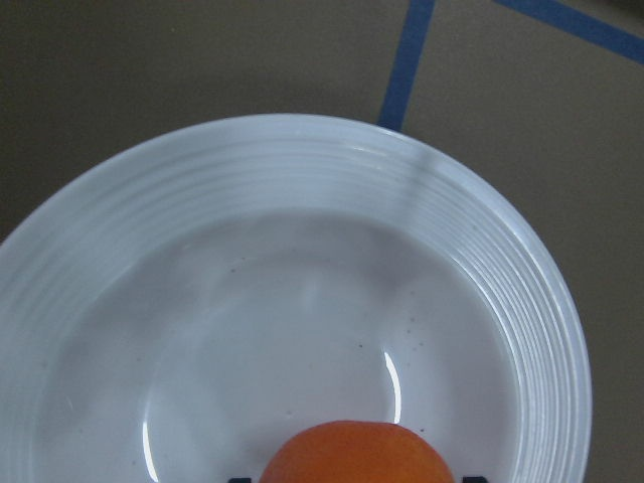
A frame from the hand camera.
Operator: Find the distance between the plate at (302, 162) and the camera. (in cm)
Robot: 14.5 cm
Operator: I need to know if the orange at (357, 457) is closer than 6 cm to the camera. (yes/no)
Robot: No
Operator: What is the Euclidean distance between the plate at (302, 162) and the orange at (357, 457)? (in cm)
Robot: 9.0 cm
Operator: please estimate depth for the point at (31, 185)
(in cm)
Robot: 16.0 cm
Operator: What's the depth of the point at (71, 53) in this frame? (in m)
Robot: 0.158 m
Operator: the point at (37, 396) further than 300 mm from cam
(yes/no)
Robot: No
